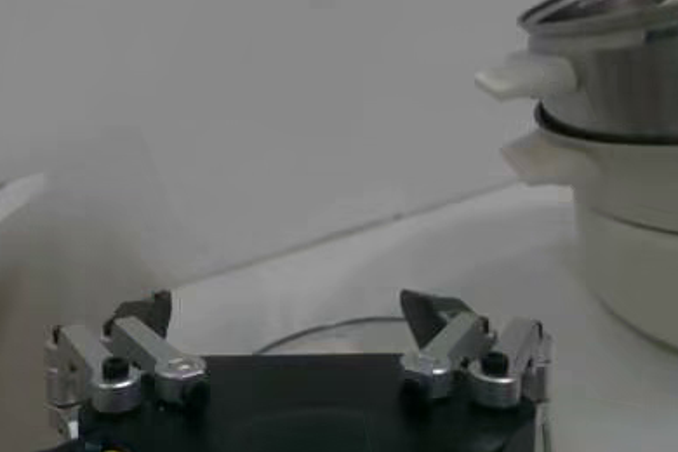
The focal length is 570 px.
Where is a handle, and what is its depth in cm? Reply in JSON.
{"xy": [536, 75], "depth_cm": 34.8}
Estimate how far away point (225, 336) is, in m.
0.576
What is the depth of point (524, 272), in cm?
50.3
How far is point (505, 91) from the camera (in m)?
0.355
